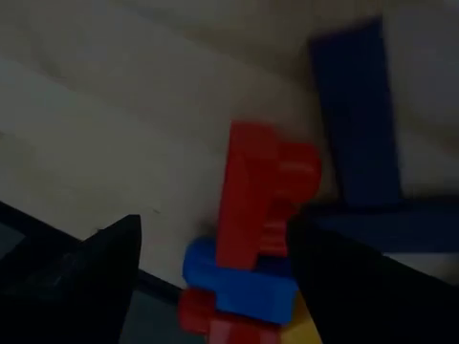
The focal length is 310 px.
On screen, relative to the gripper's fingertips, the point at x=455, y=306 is lower.
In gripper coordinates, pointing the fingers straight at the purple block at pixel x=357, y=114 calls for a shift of 5.7 cm right and 3.5 cm up.
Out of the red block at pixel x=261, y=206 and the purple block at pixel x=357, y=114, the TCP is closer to the red block.
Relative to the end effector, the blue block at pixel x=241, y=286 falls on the right.
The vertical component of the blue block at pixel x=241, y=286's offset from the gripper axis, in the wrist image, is 5.3 cm down.
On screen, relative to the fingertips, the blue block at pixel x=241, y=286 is lower.
